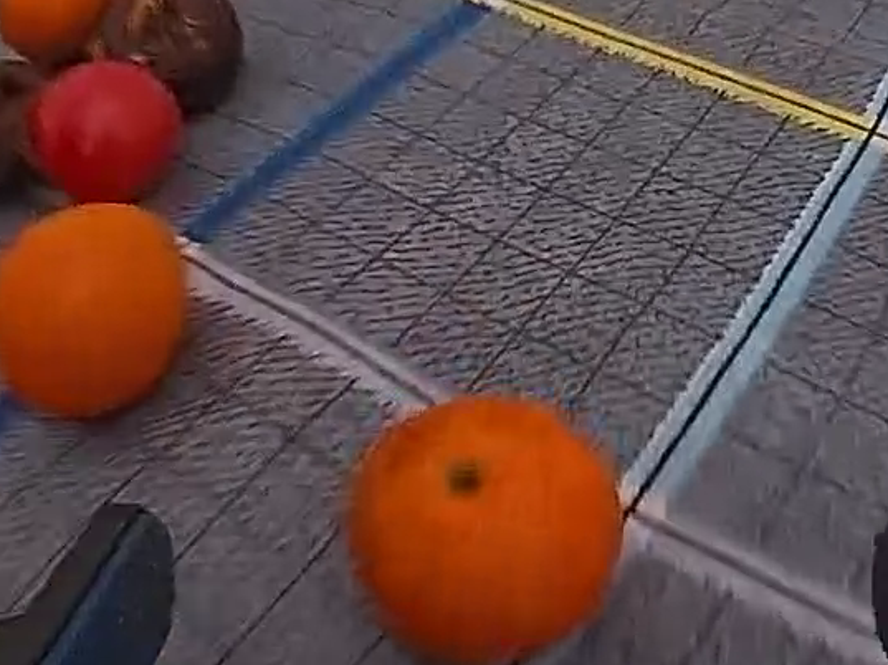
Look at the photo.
in this photo, which way does the red fruit at (100, 121) have to slide to end up at the orange at (486, 516): right or left?
right

Would the orange at (486, 516) be too wide for fingers opened to 1.7cm?
yes

Does moving the red fruit at (100, 121) to where the orange at (486, 516) is mean moving it farther from the camera or closer to the camera?
closer

Up or down in the image: which way must the red fruit at (100, 121) move to reach the orange at (486, 516)?
down

